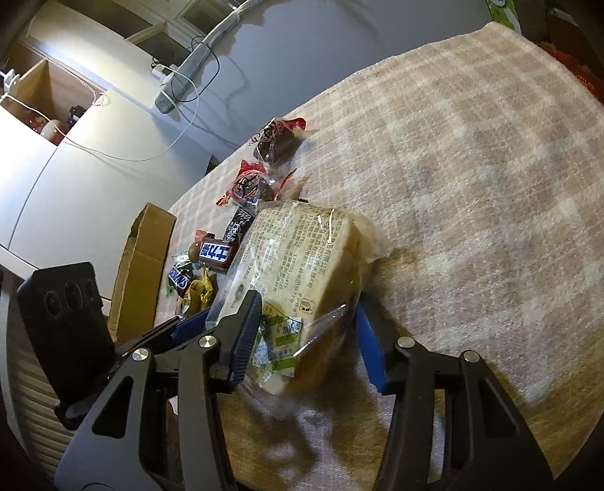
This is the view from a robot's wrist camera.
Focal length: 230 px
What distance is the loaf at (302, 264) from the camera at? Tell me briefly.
About 11.5 centimeters from the camera.
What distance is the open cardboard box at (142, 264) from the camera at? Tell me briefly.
About 31.3 centimeters from the camera.
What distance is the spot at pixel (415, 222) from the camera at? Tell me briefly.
About 12.5 centimeters from the camera.
